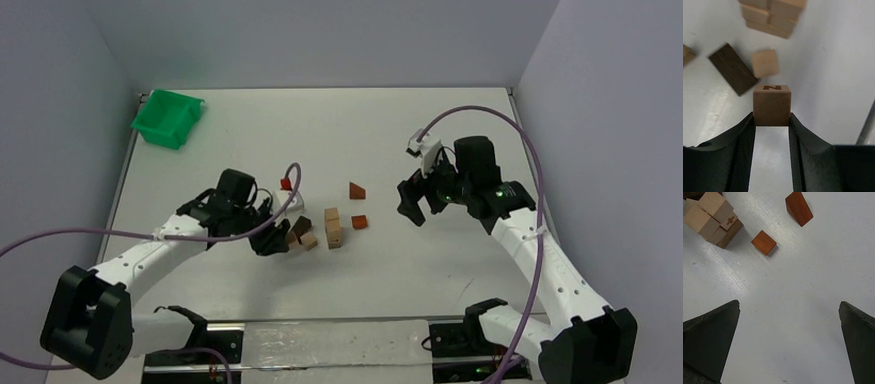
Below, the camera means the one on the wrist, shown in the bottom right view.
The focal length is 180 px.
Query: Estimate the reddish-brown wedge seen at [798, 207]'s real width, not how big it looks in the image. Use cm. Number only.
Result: 3.5
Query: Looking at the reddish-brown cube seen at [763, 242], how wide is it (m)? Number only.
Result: 0.036
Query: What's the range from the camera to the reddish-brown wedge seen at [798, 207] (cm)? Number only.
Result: 29.7
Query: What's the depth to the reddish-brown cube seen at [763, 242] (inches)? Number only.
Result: 11.9
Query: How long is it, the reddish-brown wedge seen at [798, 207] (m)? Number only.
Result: 0.058
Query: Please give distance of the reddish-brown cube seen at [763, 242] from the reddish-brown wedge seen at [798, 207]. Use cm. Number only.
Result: 8.5
